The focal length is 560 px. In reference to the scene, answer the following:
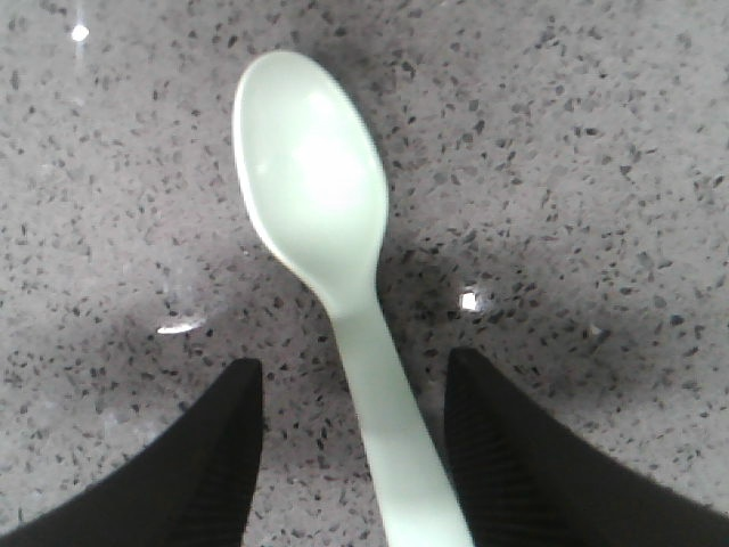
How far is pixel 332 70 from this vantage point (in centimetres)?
14.6

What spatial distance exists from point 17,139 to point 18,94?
0.012 m

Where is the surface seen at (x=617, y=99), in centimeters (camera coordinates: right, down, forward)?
(6.9, -3.9, 14.7)

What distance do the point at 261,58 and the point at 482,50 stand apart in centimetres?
5.7

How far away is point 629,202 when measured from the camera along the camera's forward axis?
0.490ft

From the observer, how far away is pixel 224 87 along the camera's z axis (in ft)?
0.476

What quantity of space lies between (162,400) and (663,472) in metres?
0.137

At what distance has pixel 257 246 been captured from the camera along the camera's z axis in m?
0.149

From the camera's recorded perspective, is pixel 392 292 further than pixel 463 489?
Yes

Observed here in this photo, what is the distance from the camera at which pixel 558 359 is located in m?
0.152

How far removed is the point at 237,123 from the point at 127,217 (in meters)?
0.040

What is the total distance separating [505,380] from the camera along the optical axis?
0.336ft

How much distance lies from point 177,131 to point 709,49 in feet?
0.455

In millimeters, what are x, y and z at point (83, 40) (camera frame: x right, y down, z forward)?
(-68, -53, 145)

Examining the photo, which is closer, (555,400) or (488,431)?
(488,431)

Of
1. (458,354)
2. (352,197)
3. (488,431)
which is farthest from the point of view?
(352,197)

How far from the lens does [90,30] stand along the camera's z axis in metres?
0.145

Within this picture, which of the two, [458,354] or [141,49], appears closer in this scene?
[458,354]

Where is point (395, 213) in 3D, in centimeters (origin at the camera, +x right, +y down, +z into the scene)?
(1.2, -0.9, 14.9)

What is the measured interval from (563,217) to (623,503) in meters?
0.095

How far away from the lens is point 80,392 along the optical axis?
0.152 meters

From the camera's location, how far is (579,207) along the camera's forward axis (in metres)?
0.149

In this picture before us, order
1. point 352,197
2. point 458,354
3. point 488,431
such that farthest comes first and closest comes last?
point 352,197 > point 458,354 > point 488,431
